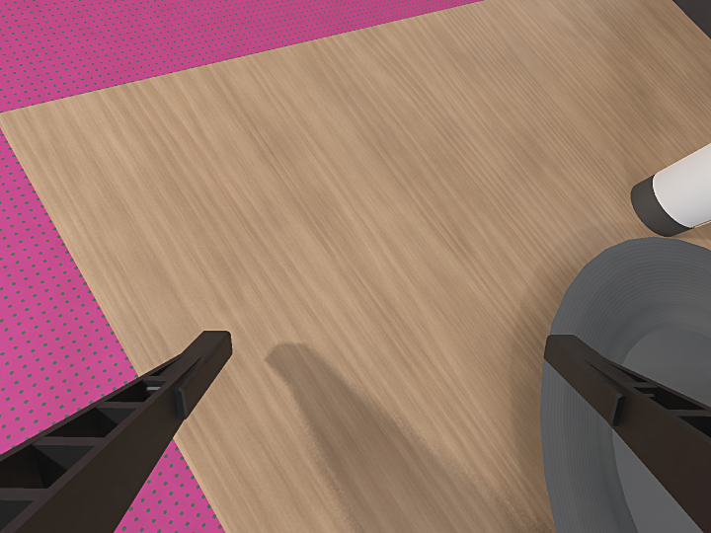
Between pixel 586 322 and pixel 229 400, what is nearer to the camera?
pixel 229 400

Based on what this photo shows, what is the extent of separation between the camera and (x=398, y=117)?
0.671ft

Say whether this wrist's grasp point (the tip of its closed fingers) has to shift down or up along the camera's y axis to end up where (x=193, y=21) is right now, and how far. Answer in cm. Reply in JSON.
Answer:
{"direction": "up", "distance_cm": 94.7}

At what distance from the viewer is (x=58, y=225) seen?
134 mm

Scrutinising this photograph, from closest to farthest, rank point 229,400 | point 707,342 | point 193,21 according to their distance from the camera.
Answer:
1. point 229,400
2. point 707,342
3. point 193,21

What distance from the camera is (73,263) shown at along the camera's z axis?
881 millimetres

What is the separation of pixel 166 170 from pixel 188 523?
924mm

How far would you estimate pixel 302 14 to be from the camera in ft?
4.727

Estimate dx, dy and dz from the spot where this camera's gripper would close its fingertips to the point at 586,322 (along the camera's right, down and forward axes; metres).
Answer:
(0.107, 0.002, 0.058)

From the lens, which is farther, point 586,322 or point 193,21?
point 193,21

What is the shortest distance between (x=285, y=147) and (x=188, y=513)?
3.057 ft

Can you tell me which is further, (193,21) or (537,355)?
(193,21)

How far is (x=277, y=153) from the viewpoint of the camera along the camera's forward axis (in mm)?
172

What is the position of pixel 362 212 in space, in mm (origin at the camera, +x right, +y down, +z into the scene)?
(4, -28, 174)

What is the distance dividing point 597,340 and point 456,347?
77 millimetres

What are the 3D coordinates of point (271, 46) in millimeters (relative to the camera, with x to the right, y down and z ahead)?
(-332, -865, 1328)

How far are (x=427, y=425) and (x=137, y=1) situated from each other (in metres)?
1.706

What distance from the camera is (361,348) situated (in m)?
0.149

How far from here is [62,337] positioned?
2.691 feet

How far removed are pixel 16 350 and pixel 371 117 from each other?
1.033 meters

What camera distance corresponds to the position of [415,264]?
0.172 m

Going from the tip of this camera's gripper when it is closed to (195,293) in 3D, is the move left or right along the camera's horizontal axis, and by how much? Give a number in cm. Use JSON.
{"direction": "left", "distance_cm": 7.7}

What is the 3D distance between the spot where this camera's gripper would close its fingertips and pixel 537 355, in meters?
0.103

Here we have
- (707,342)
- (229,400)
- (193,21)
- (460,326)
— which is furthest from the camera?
(193,21)

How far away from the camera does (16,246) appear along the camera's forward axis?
85.9 centimetres

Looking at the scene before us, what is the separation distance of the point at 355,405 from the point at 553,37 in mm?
338

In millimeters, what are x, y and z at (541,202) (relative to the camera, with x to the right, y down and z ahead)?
(118, -40, 213)
